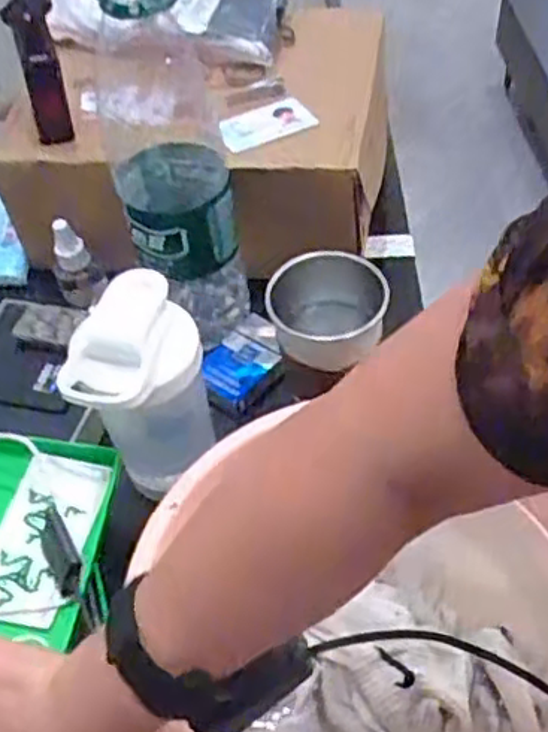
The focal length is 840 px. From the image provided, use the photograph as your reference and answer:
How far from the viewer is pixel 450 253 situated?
152.0 cm

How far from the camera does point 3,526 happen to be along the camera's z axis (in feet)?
1.768

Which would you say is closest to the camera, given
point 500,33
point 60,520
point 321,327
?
point 60,520

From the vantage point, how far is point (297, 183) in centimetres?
64.6

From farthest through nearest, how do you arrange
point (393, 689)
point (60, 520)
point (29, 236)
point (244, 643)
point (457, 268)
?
1. point (457, 268)
2. point (29, 236)
3. point (60, 520)
4. point (393, 689)
5. point (244, 643)

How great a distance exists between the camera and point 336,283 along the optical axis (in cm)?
61.4

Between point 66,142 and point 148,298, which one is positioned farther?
point 66,142

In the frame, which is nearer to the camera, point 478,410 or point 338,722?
point 478,410

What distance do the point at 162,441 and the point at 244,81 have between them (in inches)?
11.51

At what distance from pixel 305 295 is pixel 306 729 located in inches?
11.86

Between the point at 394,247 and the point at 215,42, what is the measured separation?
21.8 centimetres

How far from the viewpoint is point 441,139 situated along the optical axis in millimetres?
1385

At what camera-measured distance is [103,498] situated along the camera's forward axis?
566 mm

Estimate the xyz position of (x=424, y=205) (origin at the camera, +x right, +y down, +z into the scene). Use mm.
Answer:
(258, -270, 1438)

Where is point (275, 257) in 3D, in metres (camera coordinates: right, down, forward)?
(0.002, -0.088, 0.706)

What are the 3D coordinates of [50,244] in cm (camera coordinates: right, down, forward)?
(-18.1, -9.7, 70.2)

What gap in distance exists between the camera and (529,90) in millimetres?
1415

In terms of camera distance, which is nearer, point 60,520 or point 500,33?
point 60,520

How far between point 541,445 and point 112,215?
0.451 metres

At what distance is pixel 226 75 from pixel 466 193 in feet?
2.842

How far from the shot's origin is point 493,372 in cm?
27.1

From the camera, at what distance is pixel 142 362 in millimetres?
516

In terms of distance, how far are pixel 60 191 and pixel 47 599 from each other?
30.6 cm
